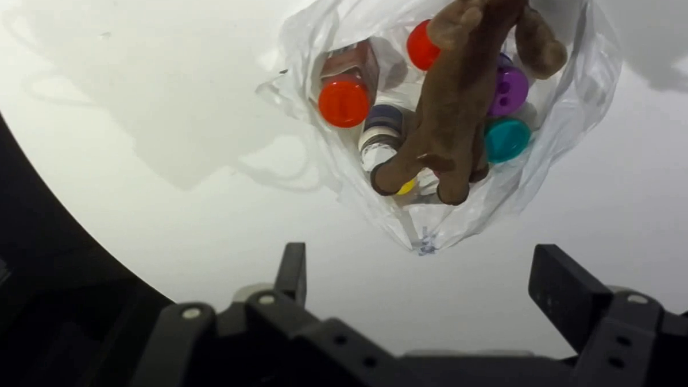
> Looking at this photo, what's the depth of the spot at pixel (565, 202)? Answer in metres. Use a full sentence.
The estimated depth of the spot at pixel (565, 202) from the camera is 0.537 metres.
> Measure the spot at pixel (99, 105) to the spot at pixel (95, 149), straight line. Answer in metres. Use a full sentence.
The actual distance between the spot at pixel (99, 105) and the spot at pixel (95, 149) is close to 0.076 metres.
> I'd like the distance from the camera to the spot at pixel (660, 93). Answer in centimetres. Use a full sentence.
The camera sees the spot at pixel (660, 93) at a depth of 43.8 centimetres.
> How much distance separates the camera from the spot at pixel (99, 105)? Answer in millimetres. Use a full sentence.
The estimated depth of the spot at pixel (99, 105) from the camera is 524 millimetres.
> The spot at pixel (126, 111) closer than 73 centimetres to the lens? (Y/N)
Y
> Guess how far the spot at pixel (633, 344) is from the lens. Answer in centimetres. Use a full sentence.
The depth of the spot at pixel (633, 344) is 9.0 centimetres.
